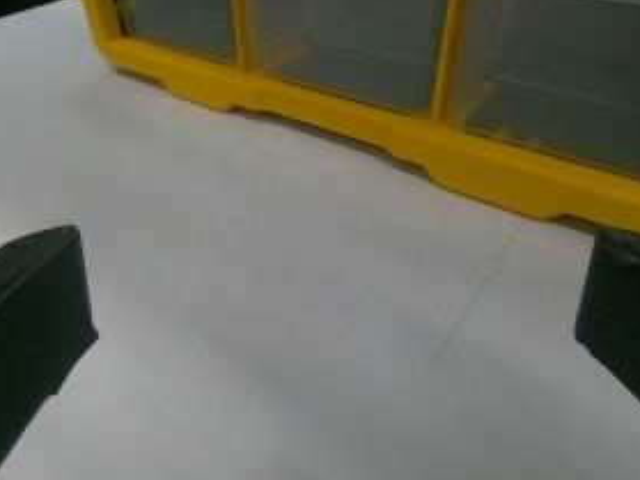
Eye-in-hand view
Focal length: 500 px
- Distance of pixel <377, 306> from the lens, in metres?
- The depth is 0.189 metres.
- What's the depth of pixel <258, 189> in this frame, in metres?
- Approximately 0.245 metres.
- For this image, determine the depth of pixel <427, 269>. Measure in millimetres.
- About 204 millimetres.
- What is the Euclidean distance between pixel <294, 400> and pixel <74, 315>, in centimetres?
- Roughly 9.3 centimetres in a straight line.
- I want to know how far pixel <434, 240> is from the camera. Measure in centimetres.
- 21.7 centimetres from the camera.
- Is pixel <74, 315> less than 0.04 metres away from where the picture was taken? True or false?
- False.
